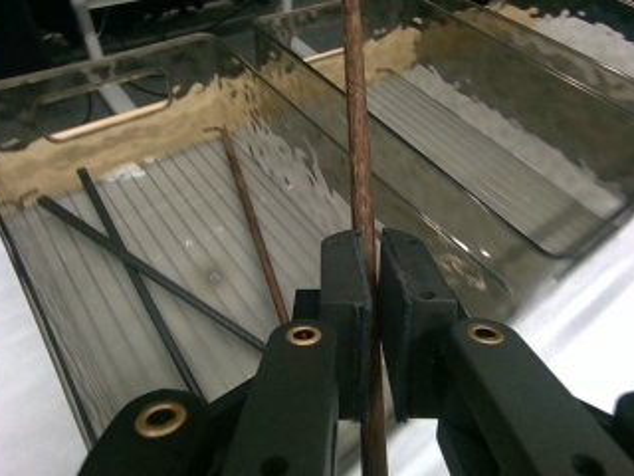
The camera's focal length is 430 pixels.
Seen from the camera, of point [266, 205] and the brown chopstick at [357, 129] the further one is point [266, 205].
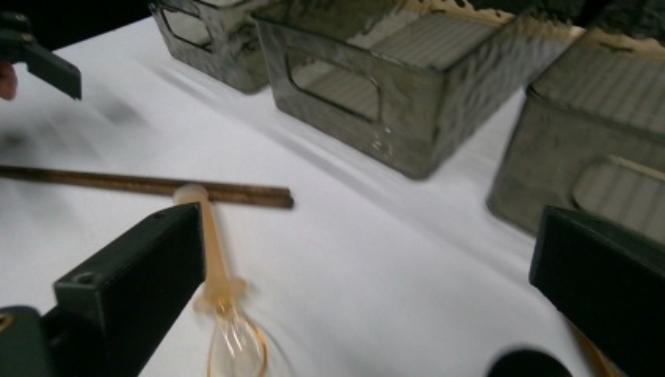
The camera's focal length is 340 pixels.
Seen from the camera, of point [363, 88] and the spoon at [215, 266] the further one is point [363, 88].
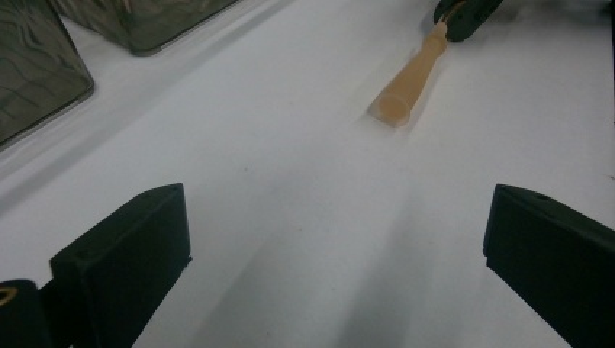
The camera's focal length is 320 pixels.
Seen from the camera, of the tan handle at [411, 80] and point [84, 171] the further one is the tan handle at [411, 80].
